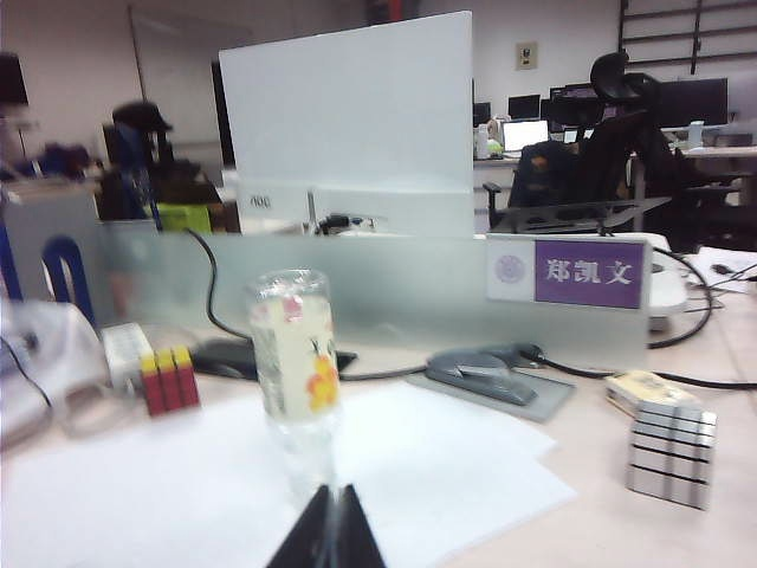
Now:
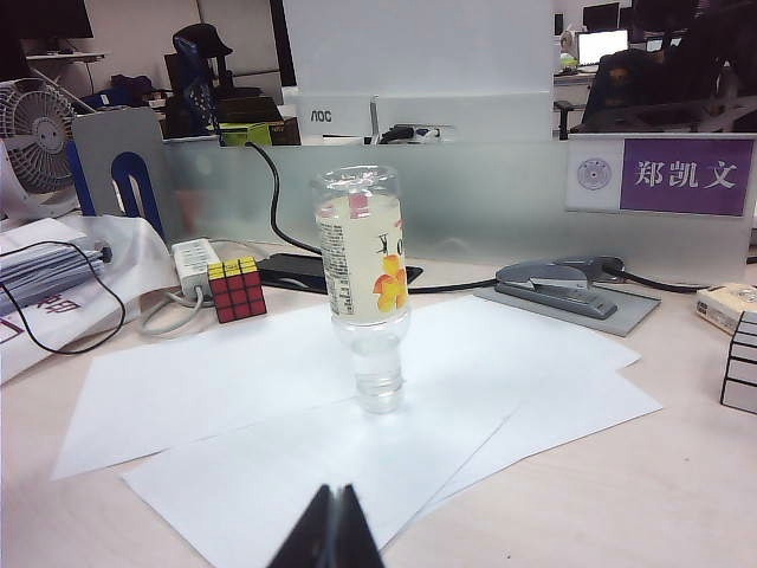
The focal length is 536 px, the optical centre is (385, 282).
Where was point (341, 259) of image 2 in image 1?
[273, 360]
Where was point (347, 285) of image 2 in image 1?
[279, 387]
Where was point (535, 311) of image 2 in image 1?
[462, 398]
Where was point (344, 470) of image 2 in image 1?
out of view
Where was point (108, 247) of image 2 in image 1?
[34, 336]
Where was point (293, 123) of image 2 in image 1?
[233, 207]
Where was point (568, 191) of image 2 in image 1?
[488, 283]
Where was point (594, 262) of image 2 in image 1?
[513, 349]
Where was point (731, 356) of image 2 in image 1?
[634, 444]
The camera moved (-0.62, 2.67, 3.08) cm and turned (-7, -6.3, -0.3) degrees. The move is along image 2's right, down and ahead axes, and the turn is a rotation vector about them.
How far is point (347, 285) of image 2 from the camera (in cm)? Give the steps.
In image 1: (279, 387)
Lens distortion: small
Corrected for the turn = (279, 387) rotated by (7, 6.3, 0.3) degrees = (340, 319)
Disparity in y = 319 - 285 = 34 px
Pixels from centre = 319 - 282 = 37 px
Depth = (focal length × move down - pixels from centre × move ahead) / disparity = (536 × 2.67 - 37 × 3.08) / 34 = (1431.12 - 113.96) / 34 = 1317.16 / 34 = 38.7 cm
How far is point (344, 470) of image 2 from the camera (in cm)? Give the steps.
In image 1: out of view, so can't triangulate
Depth by eye ≈ 39.7 cm
